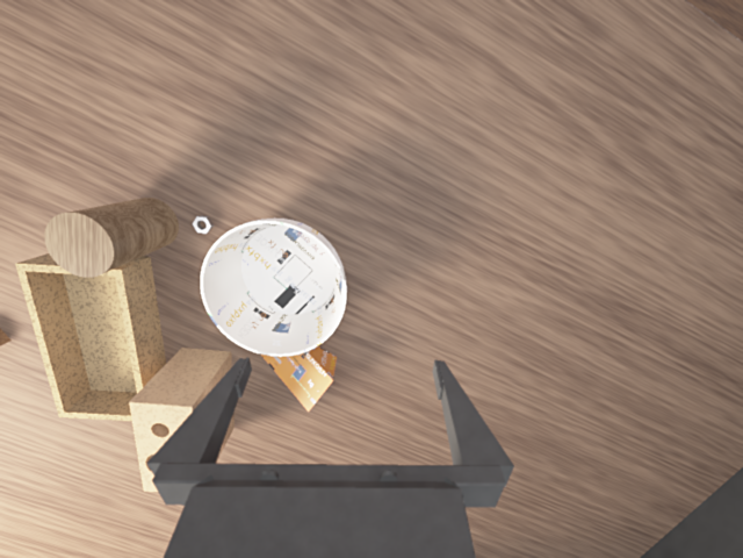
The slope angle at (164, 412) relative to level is 0°.
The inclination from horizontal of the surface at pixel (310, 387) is 31°.
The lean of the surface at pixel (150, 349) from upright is 0°.
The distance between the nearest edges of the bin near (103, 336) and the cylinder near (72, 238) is 1 cm.
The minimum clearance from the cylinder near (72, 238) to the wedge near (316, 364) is 12 cm.
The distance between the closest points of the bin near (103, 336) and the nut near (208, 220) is 5 cm.
